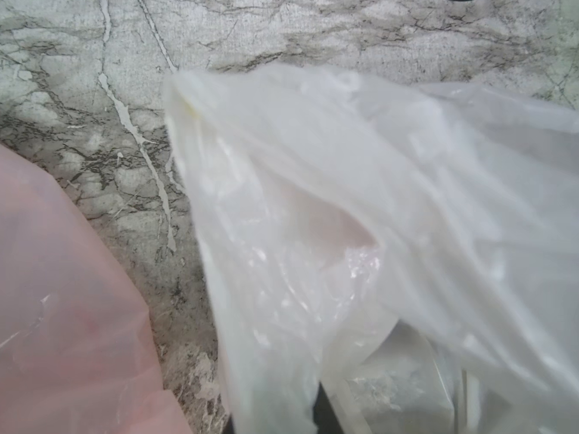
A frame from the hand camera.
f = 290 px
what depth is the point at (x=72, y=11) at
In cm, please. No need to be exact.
24 centimeters.
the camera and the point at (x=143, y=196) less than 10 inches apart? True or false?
True.
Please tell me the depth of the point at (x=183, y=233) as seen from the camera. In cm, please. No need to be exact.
Roughly 20 centimeters.
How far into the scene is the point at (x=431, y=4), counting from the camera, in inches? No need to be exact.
Approximately 11 inches.
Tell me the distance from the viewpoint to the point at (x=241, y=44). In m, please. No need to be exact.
That's 0.25 meters.
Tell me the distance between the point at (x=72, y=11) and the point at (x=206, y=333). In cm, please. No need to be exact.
That's roughly 28 centimeters.
